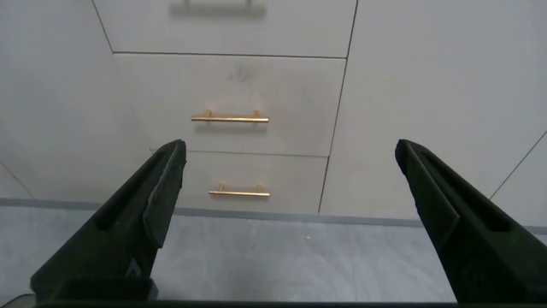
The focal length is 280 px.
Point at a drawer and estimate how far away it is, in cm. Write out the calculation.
Pixel: (234, 26)
Edges: (104, 28), (350, 28)
Size in pixels = 350 - 104 = 246 px
Real size ≈ 40.5 cm
Depth = focal length * real size / size in pixels = 280 * 40.5 / 246 = 46.1 cm
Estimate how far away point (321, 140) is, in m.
0.614
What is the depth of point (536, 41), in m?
0.452
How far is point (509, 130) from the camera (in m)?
0.576
